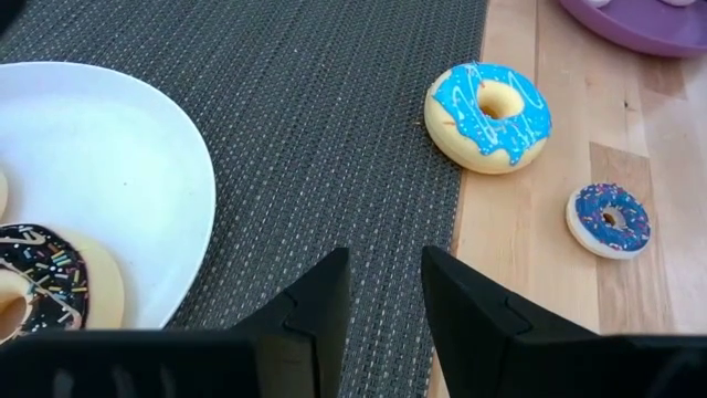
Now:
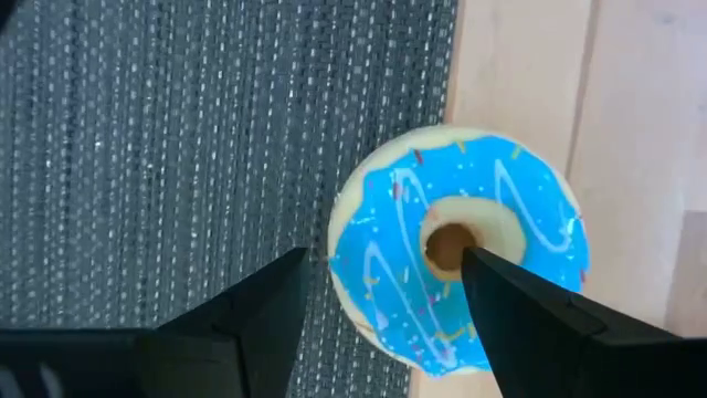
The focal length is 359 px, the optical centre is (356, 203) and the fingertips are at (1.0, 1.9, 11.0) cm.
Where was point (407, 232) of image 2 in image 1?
[472, 86]
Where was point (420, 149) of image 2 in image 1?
[477, 63]
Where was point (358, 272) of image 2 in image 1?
[449, 95]
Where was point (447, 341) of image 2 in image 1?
[493, 130]
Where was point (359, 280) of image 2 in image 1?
[450, 98]
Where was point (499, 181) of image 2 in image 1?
[510, 78]
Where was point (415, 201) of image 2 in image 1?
[476, 76]
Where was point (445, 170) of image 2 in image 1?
[488, 70]
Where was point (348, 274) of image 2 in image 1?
[444, 96]
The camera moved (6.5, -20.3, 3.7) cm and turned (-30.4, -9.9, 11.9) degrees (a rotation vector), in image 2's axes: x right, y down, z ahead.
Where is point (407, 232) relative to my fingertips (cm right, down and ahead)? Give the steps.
Match in image 1: (472, 86)
Lens distortion: small
Corrected for the turn = (472, 86) rotated by (30.4, 9.9, -11.9) degrees = (554, -282)
Disparity in y = -282 - 232 = -514 px
Pixels from centre = -282 - 203 = -485 px
Depth = (focal length * move down - pixels from centre * move ahead) / disparity = (359 * (-20.3) - (-485) * 3.7) / (-514) = (-7287.7 - (-1794.5)) / (-514) = -5493.2 / (-514) = 10.7 cm
Right of the camera = (x - centre x) * depth / focal length = (407 - 356) * 10.7 / 359 = 1.5 cm
Down from the camera = (y - centre y) * depth / focal length = (232 - 203) * 10.7 / 359 = 0.9 cm
From the fingertips = (right, down, depth) - fingertips = (1.5, 0.9, 10.7) - (1.0, 1.9, 11.0) = (0.5, -1.0, -0.3) cm
Between the fingers? maybe
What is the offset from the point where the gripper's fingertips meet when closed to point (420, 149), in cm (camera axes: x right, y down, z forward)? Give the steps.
Match in image 1: (477, 63)
Lens distortion: small
Corrected for the turn = (477, 63) rotated by (30.4, 9.9, -11.9) degrees = (564, -345)
Disparity in y = -345 - 149 = -494 px
Pixels from centre = -345 - 203 = -548 px
Depth = (focal length * move down - pixels from centre * move ahead) / disparity = (359 * (-20.3) - (-548) * 3.7) / (-494) = (-7287.7 - (-2027.6)) / (-494) = -5260.1 / (-494) = 10.6 cm
Right of the camera = (x - centre x) * depth / focal length = (420 - 356) * 10.6 / 359 = 1.9 cm
Down from the camera = (y - centre y) * depth / focal length = (149 - 203) * 10.6 / 359 = -1.6 cm
From the fingertips = (right, down, depth) - fingertips = (1.9, -1.6, 10.6) - (1.0, 1.9, 11.0) = (0.9, -3.5, -0.4) cm
Between the fingers? no
